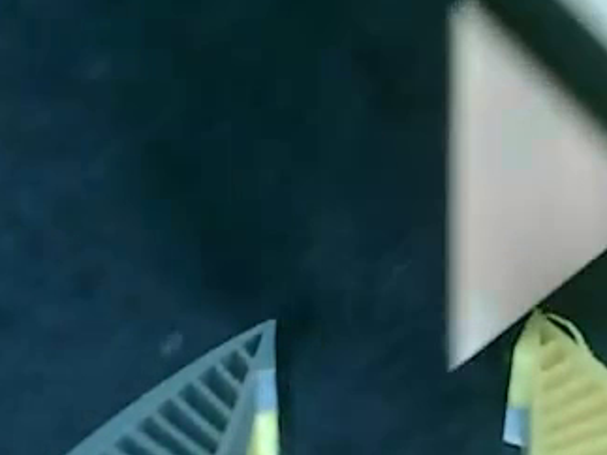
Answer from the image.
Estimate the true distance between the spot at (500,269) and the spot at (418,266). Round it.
around 1 cm

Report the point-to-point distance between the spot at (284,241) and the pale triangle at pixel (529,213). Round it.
around 3 cm

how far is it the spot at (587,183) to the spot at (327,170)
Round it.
around 4 cm

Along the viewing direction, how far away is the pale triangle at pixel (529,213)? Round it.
around 12 cm

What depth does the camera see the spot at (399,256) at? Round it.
around 12 cm

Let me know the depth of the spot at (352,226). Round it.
around 12 cm

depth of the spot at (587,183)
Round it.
around 12 cm

